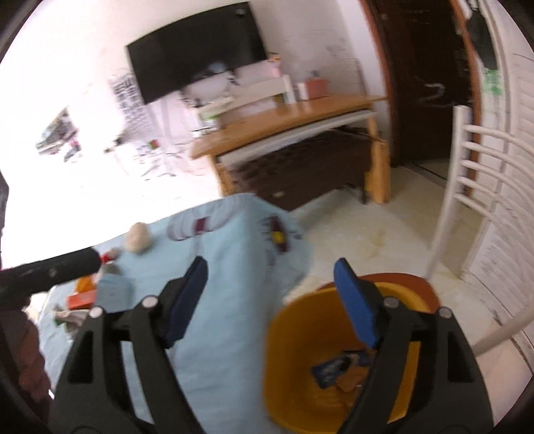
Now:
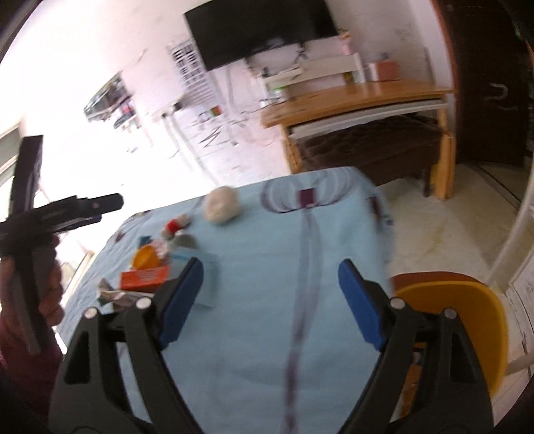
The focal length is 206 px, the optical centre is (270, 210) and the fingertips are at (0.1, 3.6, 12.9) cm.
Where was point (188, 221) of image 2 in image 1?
[116, 253]
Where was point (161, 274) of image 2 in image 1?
[93, 296]
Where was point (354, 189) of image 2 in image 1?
[239, 214]
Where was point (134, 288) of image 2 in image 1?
[77, 307]
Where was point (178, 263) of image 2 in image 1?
[105, 287]
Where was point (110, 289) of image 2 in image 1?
[60, 310]
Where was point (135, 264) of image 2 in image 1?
[77, 289]
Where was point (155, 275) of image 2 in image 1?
[90, 296]
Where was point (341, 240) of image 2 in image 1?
[216, 260]
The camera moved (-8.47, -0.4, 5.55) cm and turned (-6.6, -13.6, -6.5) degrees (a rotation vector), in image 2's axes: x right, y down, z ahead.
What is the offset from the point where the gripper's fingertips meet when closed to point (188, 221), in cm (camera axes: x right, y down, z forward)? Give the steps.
Same point in image 1: (116, 253)
Lens distortion: too large to triangulate
Depth by eye ≈ 32.2 cm
Right of the camera ≈ -13.6 cm
Down from the camera ≈ 1.8 cm
From the fingertips = (right, down, depth) − fingertips = (-13.6, 1.8, 32.2) − (0.1, 3.6, 12.9) = (-13.7, -1.8, 19.3) cm
Would the fingertips close on that exact spot? no
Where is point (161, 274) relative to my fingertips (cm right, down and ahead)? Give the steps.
Same point in image 1: (93, 296)
Lens distortion: too large to triangulate
Depth by eye ≈ 20.4 cm
Right of the camera ≈ -12.5 cm
Down from the camera ≈ 7.4 cm
From the fingertips = (right, down, depth) − fingertips = (-12.5, 7.4, 20.4) − (0.1, 3.6, 12.9) = (-12.6, 3.8, 7.5) cm
Would the fingertips close on that exact spot? no
